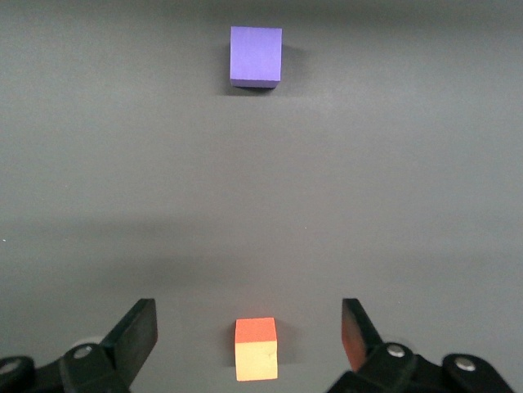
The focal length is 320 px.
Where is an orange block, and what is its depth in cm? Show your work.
Location: (255, 340)
Edges: (234, 349), (276, 348)
Size in the image = sqrt((276 - 234)^2 + (349 - 348)^2) = 42 px
Actual size: about 6.0 cm
Depth = focal length * actual size / size in the image = 320 * 6.0 / 42 = 45.7 cm
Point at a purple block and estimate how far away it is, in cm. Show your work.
Location: (255, 45)
Edges: (230, 56), (280, 58)
Size in the image = sqrt((280 - 230)^2 + (58 - 56)^2) = 50 px
Actual size: about 6.0 cm
Depth = focal length * actual size / size in the image = 320 * 6.0 / 50 = 38.4 cm
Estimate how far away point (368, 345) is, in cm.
11.3
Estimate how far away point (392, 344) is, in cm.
10.8
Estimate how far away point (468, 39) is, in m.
0.445
